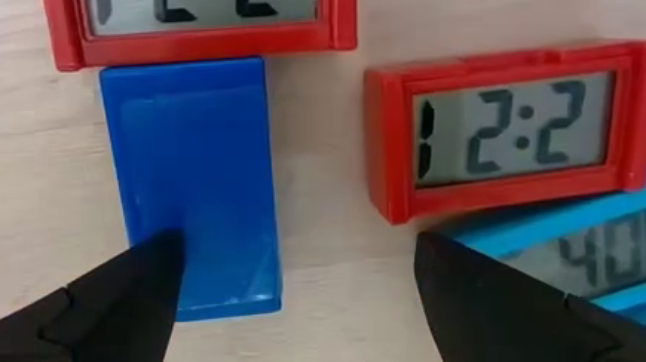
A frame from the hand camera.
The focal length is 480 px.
When the light blue clock is dragged toward the photo's centre, which side of it trails, left or right?
Right
After a left-right flip of the image, is the light blue clock to the right or left of the dark blue block at (189, 177)?
Left
If this photo were cut into a left photo and a right photo, which one, left or right, would the dark blue block at (189, 177) mostly be missing from?
Right
